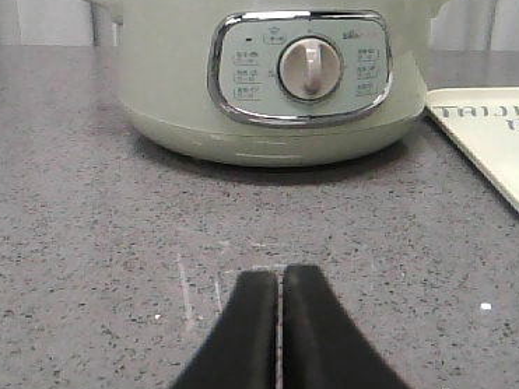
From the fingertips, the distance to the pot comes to 32 centimetres.
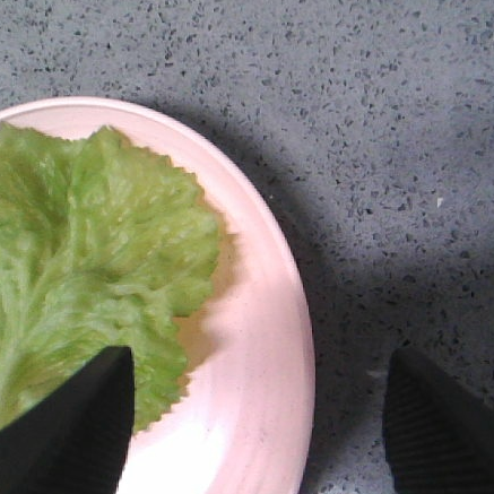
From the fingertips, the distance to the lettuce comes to 10 centimetres.
